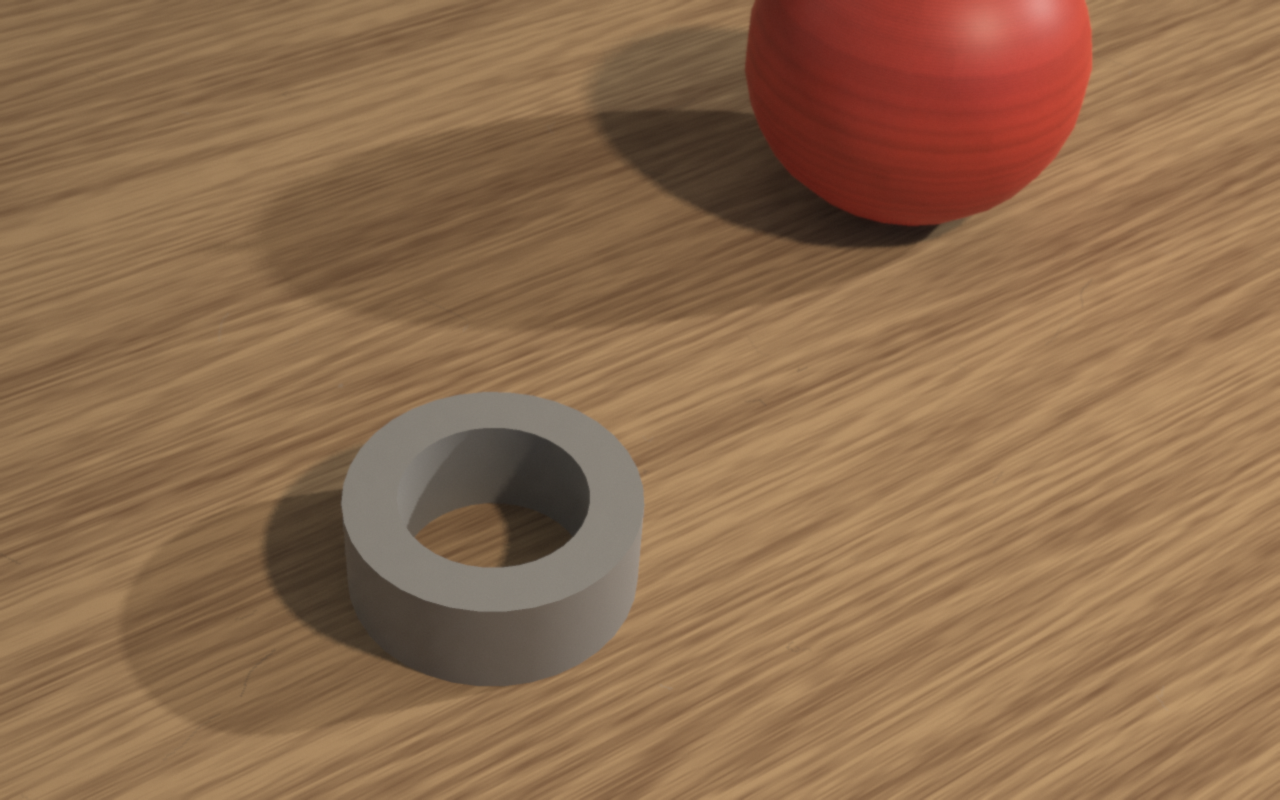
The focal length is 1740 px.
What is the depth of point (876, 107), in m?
0.340
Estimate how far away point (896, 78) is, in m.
0.337
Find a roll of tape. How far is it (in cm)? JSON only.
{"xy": [482, 604], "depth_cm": 27.2}
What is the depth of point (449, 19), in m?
0.432
